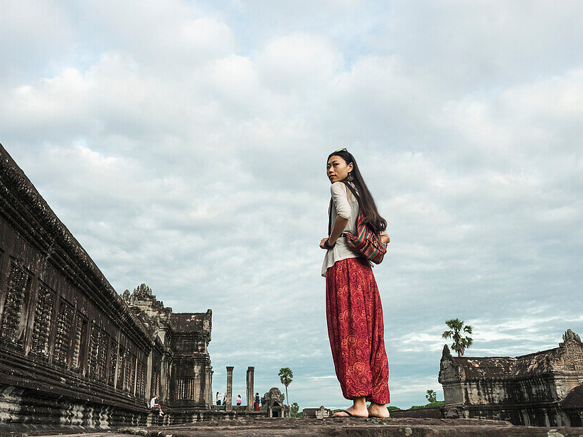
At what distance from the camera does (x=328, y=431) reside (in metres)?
2.10

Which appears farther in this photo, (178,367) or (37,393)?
(178,367)

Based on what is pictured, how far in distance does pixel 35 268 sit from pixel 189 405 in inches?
728

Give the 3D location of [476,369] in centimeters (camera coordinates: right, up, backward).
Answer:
(1093, -899, -2772)

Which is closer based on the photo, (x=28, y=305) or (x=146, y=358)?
(x=28, y=305)

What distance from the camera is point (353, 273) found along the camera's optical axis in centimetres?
359

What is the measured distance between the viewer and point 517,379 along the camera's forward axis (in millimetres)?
26187

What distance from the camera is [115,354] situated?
12.8 meters

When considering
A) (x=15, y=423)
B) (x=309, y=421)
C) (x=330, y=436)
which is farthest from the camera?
(x=15, y=423)

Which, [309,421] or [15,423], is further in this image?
[15,423]

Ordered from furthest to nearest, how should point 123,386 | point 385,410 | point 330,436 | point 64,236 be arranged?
point 123,386, point 64,236, point 385,410, point 330,436

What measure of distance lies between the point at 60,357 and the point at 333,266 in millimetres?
6703

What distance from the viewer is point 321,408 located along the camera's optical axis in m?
39.0

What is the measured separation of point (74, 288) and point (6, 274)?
324 cm

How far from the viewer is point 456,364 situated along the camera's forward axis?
91.2 ft

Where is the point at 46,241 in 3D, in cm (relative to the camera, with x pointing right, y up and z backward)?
(-392, -37, -722)

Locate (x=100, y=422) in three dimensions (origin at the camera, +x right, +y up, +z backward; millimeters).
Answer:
(-4479, -4791, -10495)

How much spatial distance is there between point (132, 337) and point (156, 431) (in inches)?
567

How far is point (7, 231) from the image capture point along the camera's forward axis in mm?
5971

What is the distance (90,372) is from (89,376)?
0.33 feet

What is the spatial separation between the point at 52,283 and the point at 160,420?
14.1m

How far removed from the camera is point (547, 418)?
2330 cm

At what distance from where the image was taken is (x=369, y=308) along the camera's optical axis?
141 inches
